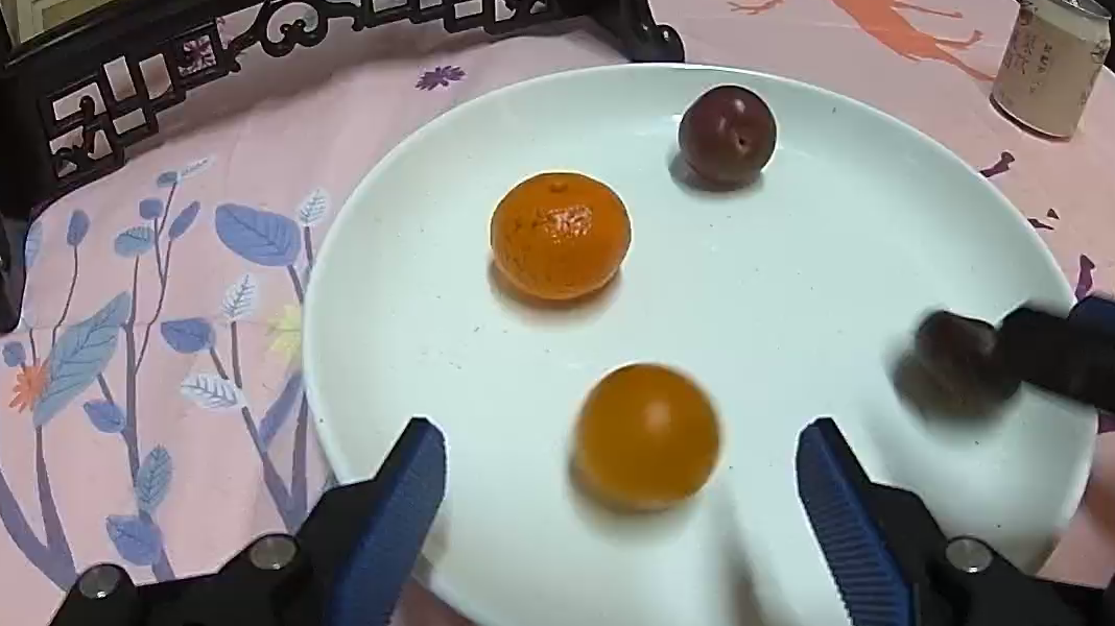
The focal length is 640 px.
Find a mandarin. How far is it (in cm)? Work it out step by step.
Position in the image: (559, 233)
Endpoints: (490, 239), (631, 239)
Apparent span = 631 - 490 = 141 px
Real span: about 4.5 cm
Depth = focal length * real span / apparent span = 640 * 4.5 / 141 = 20.4 cm
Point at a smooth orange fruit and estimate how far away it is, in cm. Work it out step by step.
Position in the image: (647, 434)
Endpoints: (575, 427), (718, 452)
Apparent span = sqrt((718 - 575)^2 + (452 - 427)^2) = 145 px
Real span: about 3.5 cm
Depth = focal length * real span / apparent span = 640 * 3.5 / 145 = 15.4 cm
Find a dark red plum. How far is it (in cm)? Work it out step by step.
Position in the image: (726, 137)
Endpoints: (727, 85), (727, 191)
Apparent span = 191 - 85 = 106 px
Real span: about 4.3 cm
Depth = focal length * real span / apparent span = 640 * 4.3 / 106 = 26.0 cm
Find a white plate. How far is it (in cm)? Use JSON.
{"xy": [828, 267], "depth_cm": 23.7}
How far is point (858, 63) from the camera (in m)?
0.378
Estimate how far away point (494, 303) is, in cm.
21.3
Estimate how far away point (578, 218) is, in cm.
20.0
